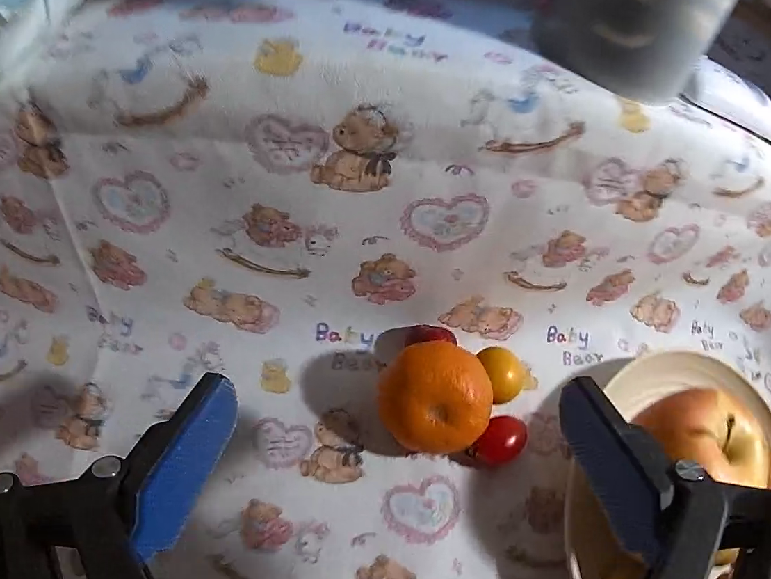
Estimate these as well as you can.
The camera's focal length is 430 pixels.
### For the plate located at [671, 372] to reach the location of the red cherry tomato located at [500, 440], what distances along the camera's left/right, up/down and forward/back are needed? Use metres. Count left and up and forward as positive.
(0.119, -0.015, -0.034)

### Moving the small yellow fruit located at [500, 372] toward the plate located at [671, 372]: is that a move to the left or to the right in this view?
right

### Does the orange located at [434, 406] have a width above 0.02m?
yes

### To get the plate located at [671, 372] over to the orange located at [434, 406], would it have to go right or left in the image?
left

